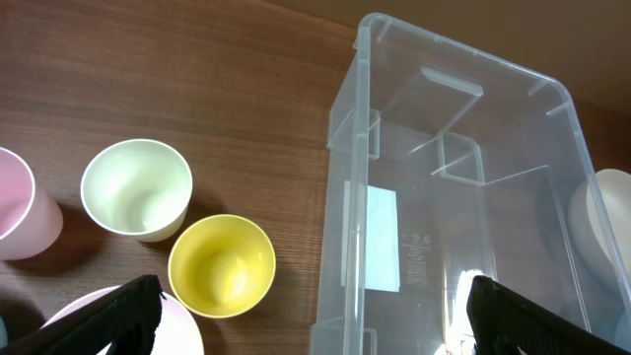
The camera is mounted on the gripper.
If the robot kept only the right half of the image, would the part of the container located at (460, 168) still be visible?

Yes

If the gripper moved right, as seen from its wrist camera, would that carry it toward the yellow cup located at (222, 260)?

No

